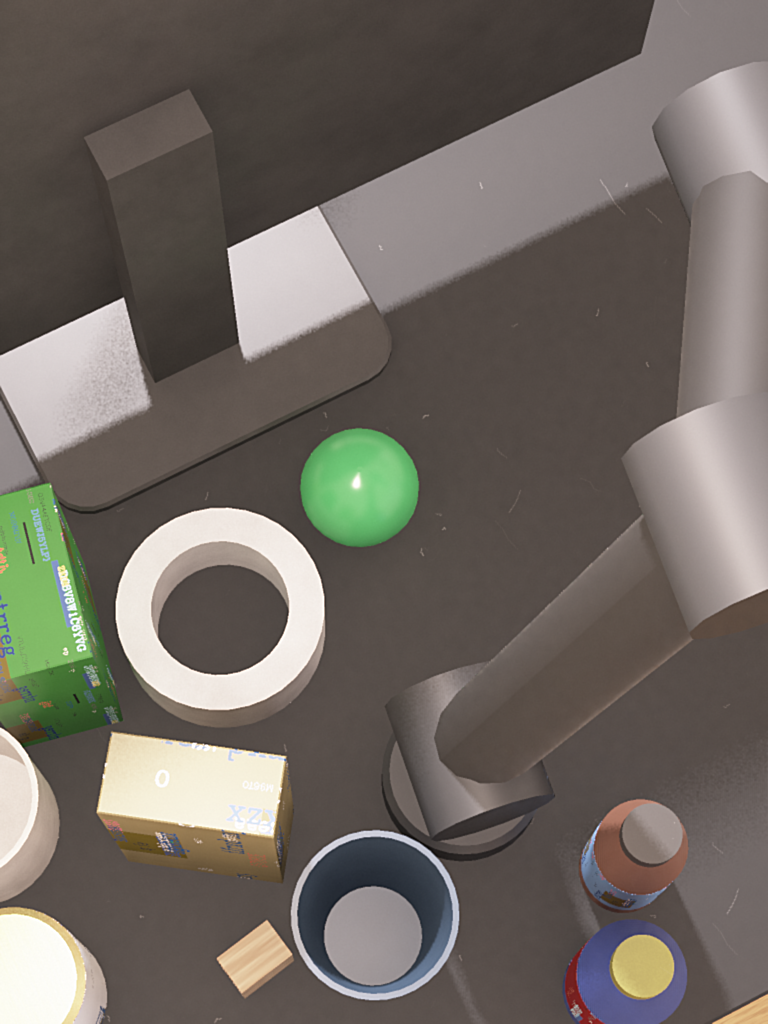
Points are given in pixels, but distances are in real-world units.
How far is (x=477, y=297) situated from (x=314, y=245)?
0.102 meters

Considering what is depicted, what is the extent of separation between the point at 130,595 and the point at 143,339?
0.469ft

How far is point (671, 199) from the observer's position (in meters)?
1.340

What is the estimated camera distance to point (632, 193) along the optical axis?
1.341 m

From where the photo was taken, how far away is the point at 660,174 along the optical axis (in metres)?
1.345

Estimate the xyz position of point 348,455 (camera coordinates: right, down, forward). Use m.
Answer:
(-0.020, -0.031, 1.220)

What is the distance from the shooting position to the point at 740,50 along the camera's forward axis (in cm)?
137.1

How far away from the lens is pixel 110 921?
3.962 feet

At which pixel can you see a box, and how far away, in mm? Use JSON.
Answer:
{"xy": [198, 806], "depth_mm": 1063}

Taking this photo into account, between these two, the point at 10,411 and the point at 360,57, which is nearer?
the point at 360,57

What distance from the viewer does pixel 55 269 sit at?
115.3 cm

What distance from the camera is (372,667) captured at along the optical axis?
125.2cm

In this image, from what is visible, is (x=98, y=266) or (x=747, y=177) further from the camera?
(x=98, y=266)

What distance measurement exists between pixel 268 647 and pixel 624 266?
315 mm

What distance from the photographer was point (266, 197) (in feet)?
3.941

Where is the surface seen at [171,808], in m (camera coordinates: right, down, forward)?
(-0.102, 0.142, 1.063)

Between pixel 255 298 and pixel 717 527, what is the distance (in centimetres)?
54.3

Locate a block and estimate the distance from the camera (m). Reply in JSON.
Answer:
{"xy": [255, 959], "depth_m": 1.169}

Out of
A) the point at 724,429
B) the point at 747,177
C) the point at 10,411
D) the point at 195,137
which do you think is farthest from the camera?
the point at 10,411
